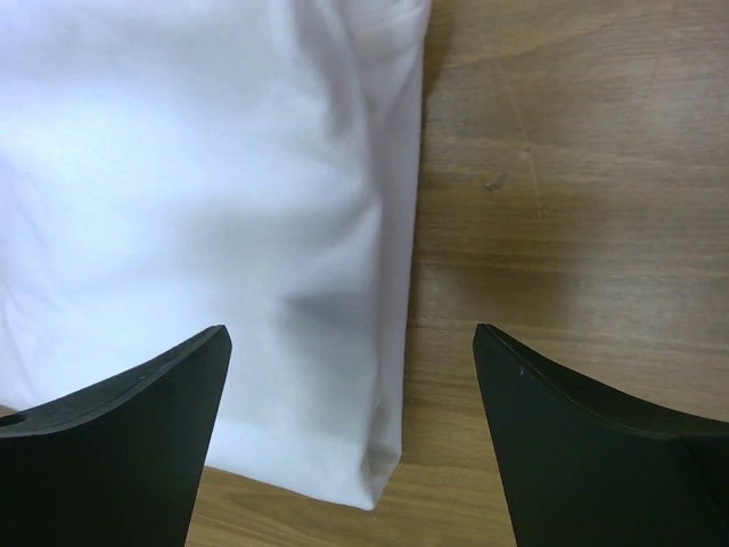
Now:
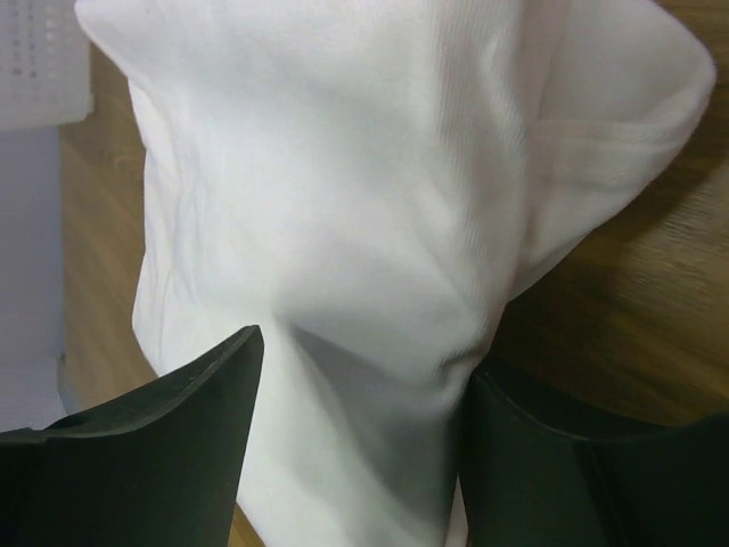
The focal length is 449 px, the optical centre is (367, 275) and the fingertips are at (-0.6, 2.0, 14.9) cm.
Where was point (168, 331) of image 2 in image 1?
[31, 355]
